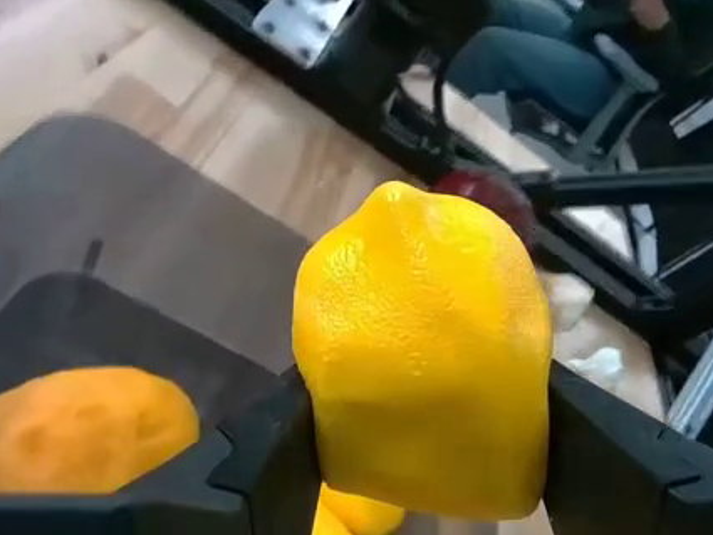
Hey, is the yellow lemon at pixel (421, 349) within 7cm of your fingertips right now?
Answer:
Yes.
